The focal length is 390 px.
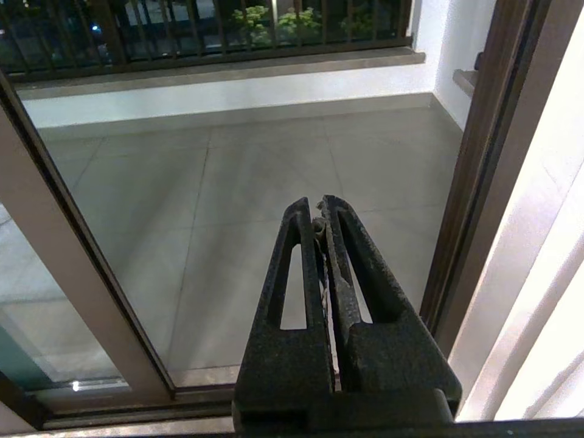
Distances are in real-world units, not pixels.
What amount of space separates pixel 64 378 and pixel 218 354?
0.399 metres

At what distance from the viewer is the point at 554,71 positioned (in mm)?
413

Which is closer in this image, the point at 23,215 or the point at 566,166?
the point at 566,166

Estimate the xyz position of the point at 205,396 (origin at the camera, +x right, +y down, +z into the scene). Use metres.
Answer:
(-0.224, 0.459, 1.000)

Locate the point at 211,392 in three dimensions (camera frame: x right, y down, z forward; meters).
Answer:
(-0.209, 0.447, 0.998)

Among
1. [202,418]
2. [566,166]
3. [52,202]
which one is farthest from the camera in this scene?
[202,418]

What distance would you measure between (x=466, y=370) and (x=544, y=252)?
13.79 inches

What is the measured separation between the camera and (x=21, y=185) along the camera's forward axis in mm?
560

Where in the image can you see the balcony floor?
(260, 170)

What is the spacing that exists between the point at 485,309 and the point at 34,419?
1121mm

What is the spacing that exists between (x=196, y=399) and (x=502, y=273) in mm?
803

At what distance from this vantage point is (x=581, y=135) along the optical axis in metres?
0.397

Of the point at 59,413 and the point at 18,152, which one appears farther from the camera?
the point at 59,413

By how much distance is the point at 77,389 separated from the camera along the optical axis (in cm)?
100.9

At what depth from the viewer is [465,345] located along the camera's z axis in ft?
2.337

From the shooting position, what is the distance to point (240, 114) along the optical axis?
209.7 cm

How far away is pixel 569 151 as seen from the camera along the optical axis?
1.355ft

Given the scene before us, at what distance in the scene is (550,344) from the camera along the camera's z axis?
19.69 inches
